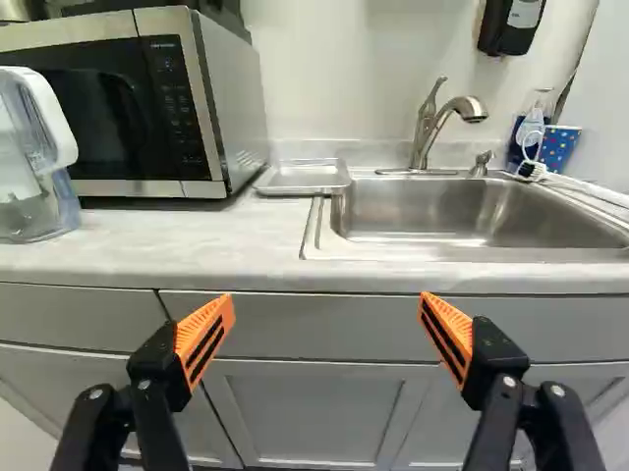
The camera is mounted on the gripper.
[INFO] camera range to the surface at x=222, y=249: 36.5 cm
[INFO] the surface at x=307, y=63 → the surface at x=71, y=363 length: 91.1 cm
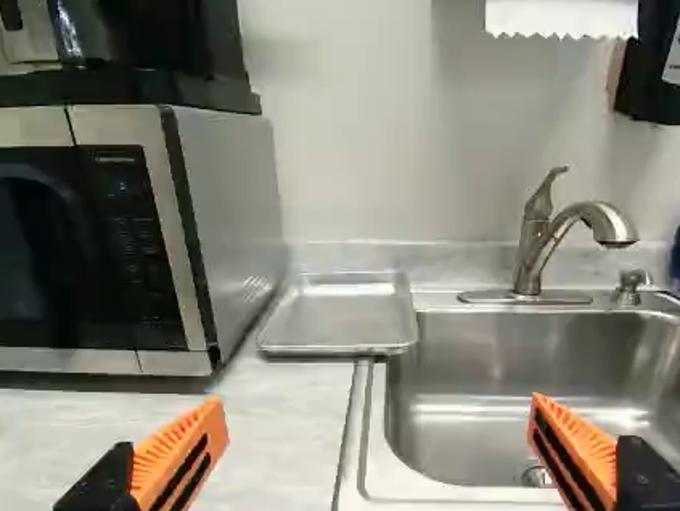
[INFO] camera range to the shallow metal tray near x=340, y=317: 65.6 cm
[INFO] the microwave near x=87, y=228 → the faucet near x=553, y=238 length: 64.8 cm
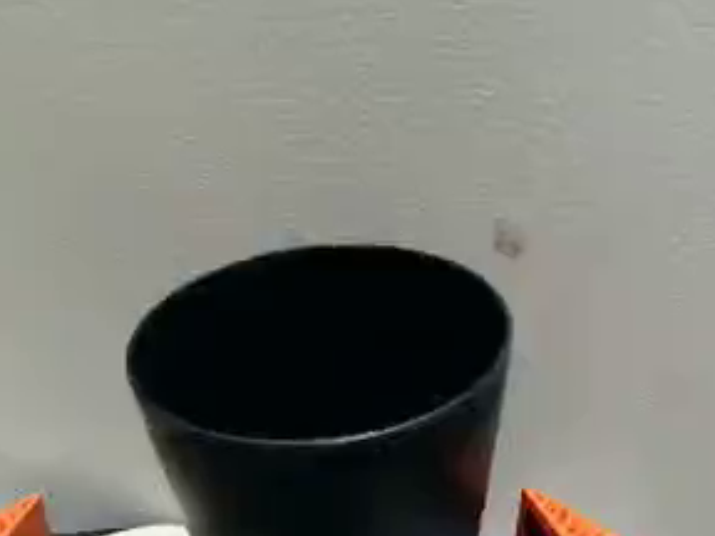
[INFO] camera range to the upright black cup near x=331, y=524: 11.2 cm
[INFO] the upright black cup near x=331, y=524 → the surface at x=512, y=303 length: 11.2 cm
